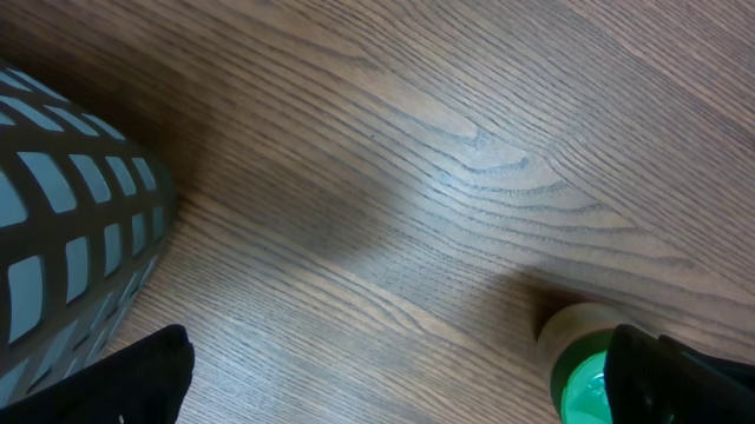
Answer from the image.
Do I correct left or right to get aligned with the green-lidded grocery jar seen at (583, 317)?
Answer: Right, I think.
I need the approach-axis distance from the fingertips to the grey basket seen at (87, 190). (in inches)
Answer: 2.0 inches.
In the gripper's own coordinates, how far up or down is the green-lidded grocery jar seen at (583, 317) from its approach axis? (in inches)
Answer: For the arm to point straight at the green-lidded grocery jar seen at (583, 317), its up/down shift in the gripper frame is 4.0 inches down.
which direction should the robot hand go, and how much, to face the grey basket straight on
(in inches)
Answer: Move 3.9 inches to the left and 0.9 inches up to align with the grey basket.
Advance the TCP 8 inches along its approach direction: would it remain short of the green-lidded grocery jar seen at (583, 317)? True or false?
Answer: False
